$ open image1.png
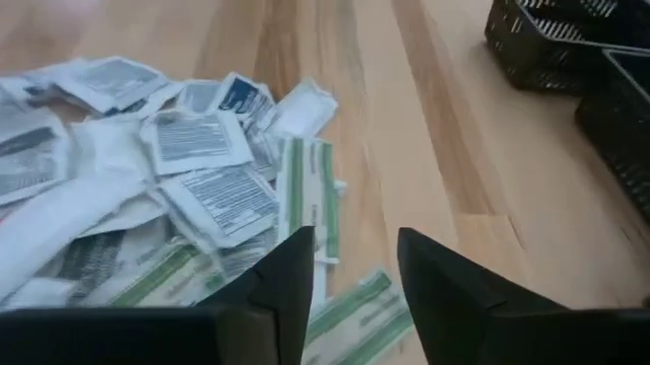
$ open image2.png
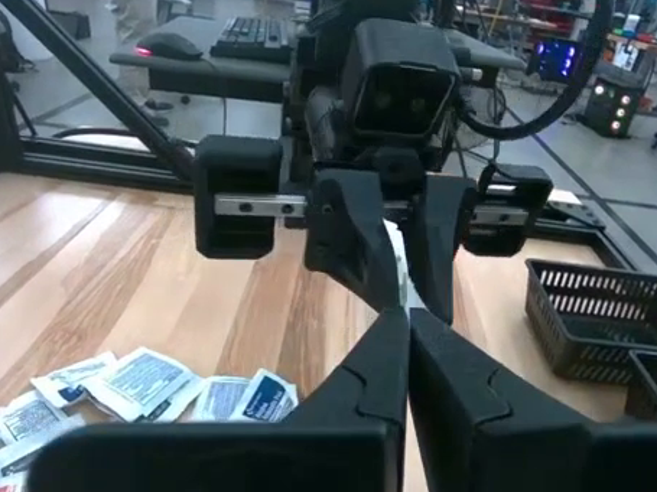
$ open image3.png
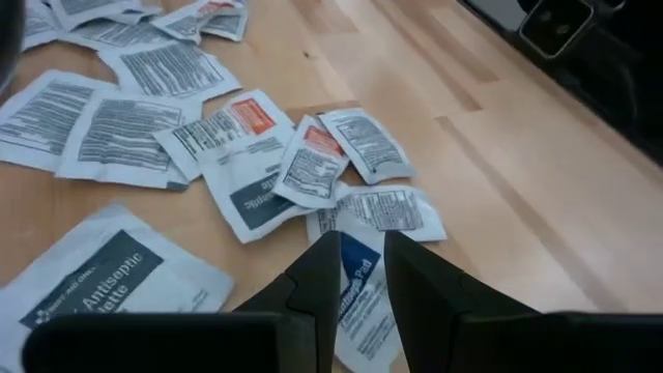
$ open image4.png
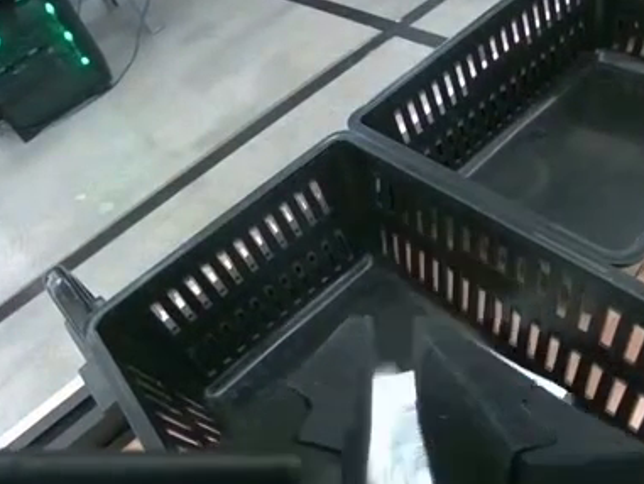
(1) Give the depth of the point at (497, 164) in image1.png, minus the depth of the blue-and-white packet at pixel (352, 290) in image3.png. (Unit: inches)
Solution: 4.4
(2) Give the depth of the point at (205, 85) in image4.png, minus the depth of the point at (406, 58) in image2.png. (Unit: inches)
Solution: 72.9
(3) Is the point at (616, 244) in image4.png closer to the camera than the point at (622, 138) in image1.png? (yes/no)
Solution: Yes
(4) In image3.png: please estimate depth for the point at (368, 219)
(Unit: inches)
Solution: 5.7
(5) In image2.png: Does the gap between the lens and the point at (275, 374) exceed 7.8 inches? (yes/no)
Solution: Yes
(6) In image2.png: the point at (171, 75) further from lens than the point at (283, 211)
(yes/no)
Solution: Yes
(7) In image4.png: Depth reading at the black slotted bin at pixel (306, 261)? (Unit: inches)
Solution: 8.3
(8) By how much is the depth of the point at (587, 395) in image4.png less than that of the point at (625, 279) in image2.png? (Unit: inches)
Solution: 10.5
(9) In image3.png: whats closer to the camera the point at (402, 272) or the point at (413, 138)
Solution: point at (402, 272)
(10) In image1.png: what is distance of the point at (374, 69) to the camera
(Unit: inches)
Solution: 11.0
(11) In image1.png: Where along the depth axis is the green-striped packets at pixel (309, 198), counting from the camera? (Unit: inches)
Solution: 7.3
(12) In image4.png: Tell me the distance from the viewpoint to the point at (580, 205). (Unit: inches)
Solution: 8.3
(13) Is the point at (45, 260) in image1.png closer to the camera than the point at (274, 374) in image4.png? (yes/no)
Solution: Yes
